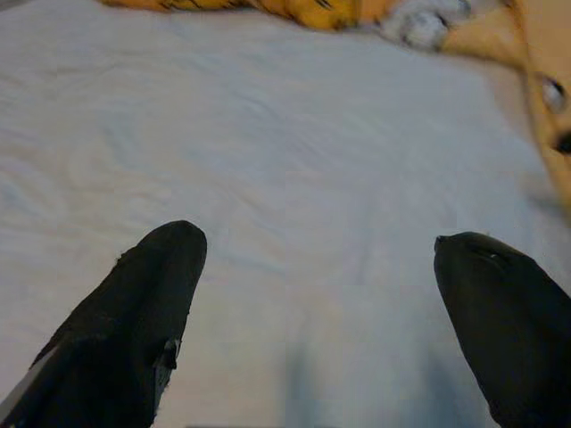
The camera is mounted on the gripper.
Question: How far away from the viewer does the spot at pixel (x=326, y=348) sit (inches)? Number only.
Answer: 8.8

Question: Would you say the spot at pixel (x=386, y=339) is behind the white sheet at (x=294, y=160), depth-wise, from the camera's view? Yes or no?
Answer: no

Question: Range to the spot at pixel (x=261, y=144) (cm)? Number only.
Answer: 34.5

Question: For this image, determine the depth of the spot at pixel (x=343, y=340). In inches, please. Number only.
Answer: 8.9

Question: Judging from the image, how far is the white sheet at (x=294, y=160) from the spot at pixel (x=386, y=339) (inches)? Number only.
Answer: 6.7

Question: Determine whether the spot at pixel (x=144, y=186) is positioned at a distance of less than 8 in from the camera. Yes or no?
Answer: no

